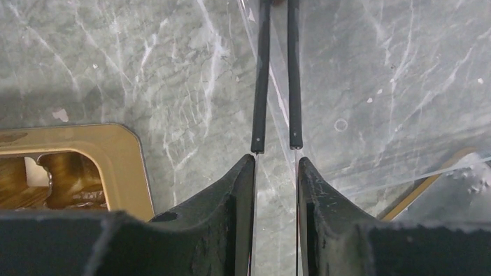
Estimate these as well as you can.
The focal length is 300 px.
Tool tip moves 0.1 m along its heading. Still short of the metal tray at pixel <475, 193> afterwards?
No.
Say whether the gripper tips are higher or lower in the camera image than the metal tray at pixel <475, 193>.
Higher.
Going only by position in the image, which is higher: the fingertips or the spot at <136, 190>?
The fingertips.
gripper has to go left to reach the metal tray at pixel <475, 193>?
No.
